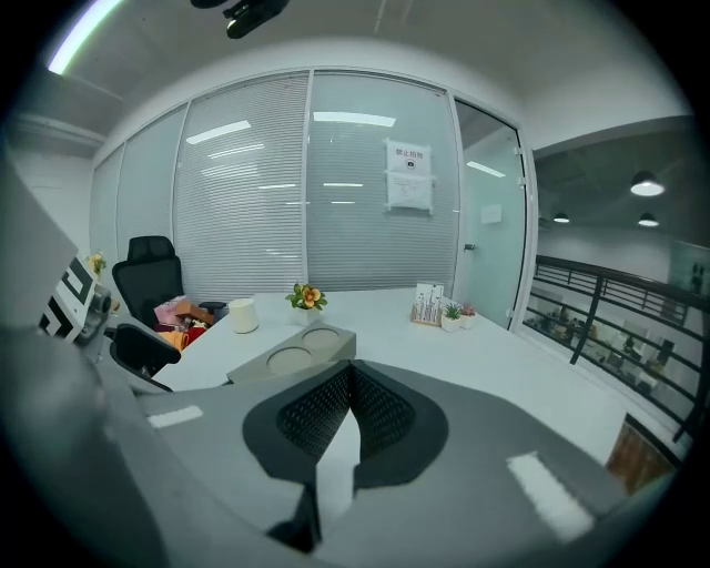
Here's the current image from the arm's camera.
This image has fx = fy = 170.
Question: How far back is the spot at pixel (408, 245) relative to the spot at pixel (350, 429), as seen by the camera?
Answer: 86.6 cm

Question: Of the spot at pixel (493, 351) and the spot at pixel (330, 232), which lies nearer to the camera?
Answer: the spot at pixel (493, 351)

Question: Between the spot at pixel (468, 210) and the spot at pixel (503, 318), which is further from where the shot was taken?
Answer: the spot at pixel (468, 210)

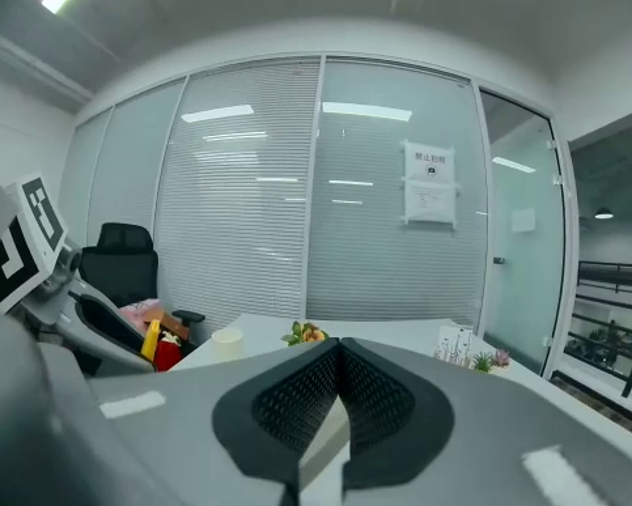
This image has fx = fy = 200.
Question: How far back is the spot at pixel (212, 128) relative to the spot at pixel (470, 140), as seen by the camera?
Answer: 20.6 cm

